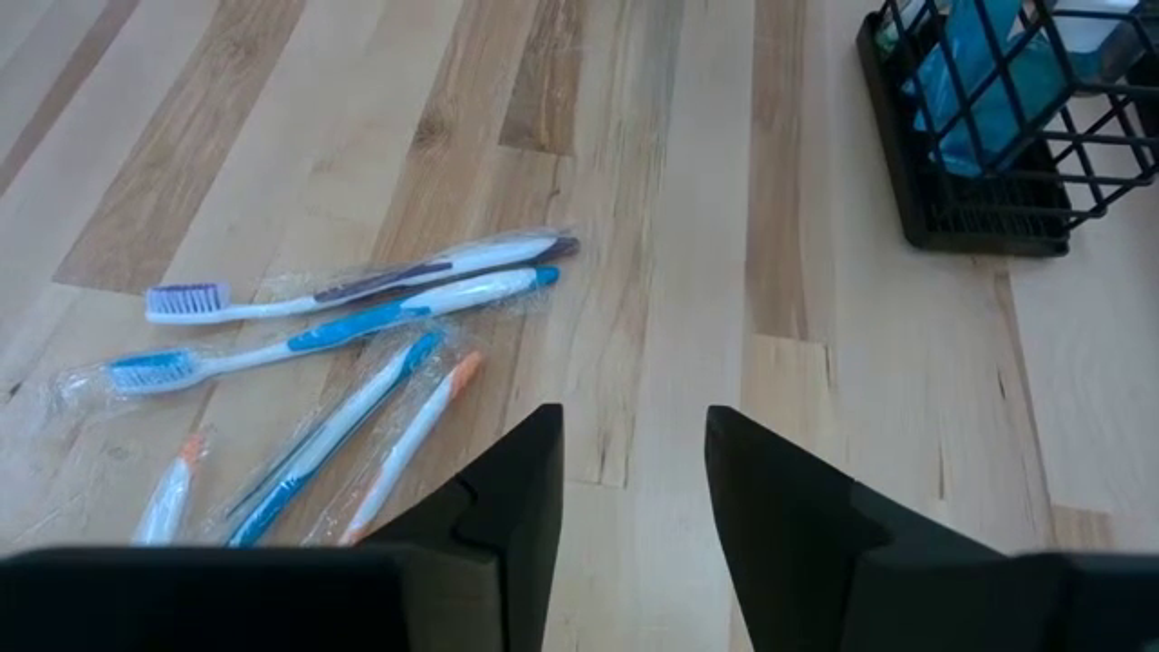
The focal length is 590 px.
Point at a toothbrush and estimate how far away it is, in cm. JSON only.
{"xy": [171, 370], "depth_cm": 23.1}
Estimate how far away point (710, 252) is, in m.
0.285
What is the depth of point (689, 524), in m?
0.231
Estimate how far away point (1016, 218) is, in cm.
28.5
